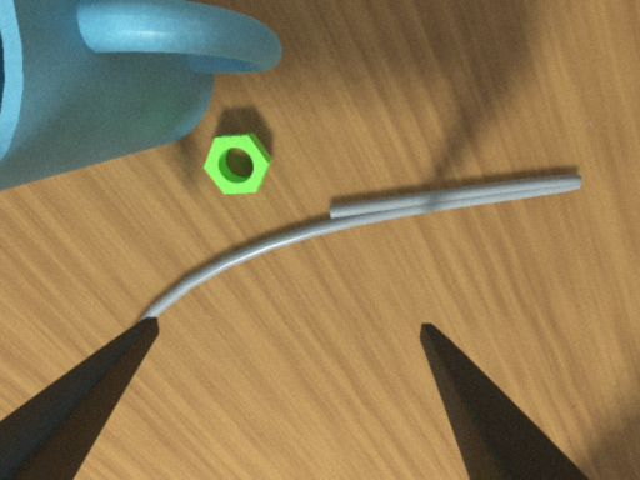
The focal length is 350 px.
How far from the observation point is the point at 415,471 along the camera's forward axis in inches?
9.99

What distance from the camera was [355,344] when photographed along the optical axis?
21.2cm

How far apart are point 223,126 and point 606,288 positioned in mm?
223

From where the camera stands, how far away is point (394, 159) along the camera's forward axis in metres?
0.171

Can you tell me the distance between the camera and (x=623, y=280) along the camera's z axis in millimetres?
194

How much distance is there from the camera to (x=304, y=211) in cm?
18.2

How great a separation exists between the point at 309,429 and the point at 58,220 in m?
0.199

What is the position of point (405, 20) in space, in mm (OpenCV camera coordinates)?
(36, -94, 149)

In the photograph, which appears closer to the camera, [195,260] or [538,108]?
[538,108]

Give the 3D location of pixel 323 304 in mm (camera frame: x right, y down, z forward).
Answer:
(2, 37, 202)

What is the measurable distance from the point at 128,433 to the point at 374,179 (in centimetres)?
23.9

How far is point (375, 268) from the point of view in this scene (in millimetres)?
193

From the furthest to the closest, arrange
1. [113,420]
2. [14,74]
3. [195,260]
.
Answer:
1. [113,420]
2. [195,260]
3. [14,74]

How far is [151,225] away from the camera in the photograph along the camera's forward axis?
18.6 centimetres

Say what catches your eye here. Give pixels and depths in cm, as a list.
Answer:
- nut [223, 170]: 16.6 cm
- mug [111, 93]: 8.6 cm

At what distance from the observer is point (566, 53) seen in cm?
15.3

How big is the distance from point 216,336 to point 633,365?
0.256 metres

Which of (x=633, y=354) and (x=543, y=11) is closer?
(x=543, y=11)
